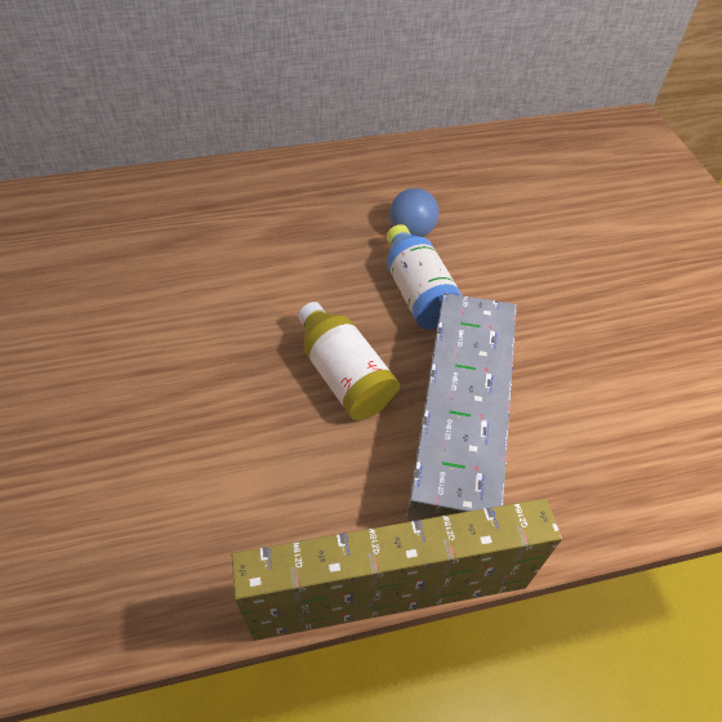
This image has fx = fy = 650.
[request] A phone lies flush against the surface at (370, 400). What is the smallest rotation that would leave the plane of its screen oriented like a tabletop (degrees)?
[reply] About 90 degrees
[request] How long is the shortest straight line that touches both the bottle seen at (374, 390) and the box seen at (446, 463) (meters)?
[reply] About 0.030 m
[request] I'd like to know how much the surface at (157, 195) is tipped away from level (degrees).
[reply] About 0 degrees
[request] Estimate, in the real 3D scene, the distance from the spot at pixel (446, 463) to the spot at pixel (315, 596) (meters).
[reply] About 0.177 m
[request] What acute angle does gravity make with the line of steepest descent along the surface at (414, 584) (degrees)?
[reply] About 0 degrees
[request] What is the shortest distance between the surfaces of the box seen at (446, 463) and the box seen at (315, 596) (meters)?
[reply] About 0.010 m
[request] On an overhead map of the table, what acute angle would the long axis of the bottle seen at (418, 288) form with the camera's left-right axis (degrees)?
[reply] About 70 degrees
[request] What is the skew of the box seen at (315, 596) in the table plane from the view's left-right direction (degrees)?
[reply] About 11 degrees
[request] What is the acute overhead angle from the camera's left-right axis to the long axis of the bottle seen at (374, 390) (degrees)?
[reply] About 58 degrees
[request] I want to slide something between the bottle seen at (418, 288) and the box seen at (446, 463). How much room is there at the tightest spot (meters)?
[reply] About 0.005 m
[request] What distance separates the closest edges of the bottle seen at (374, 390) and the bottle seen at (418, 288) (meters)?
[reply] About 0.072 m
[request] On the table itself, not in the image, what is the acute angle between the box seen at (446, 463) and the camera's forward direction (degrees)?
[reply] About 9 degrees
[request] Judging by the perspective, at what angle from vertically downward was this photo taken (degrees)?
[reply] About 36 degrees
